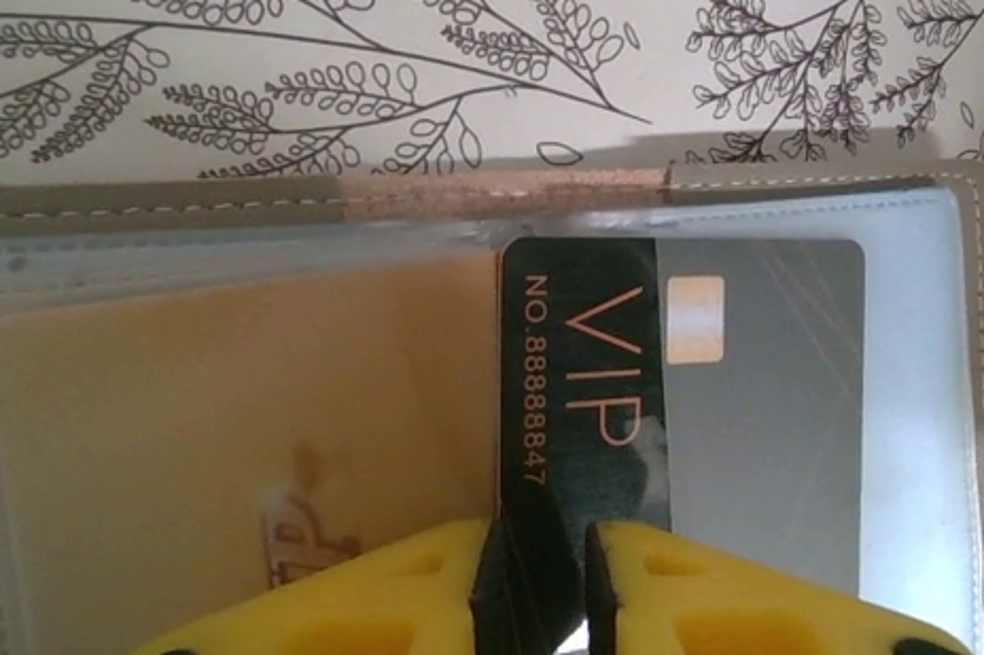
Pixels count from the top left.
If a grasp were aimed at the exact centre of this view, on which side of the card holder located at (3, 263) would the gripper close, left or right?
Answer: right
To bring the card holder located at (3, 263) to the middle of the view, should the image content be dragged left or right?
Answer: right
